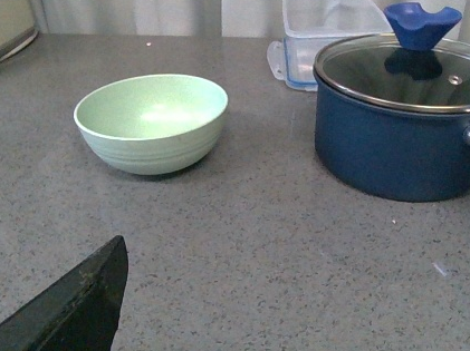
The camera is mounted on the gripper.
1. Tell me the sideways offset of the blue knob located at (422, 23) relative to the end effector. In millimeters, please.
right by 110
2. Ignoring left-right and up-down, how far ahead of the fingers along the gripper's pointing direction is the blue knob located at (422, 23)? In millimeters, please.
265
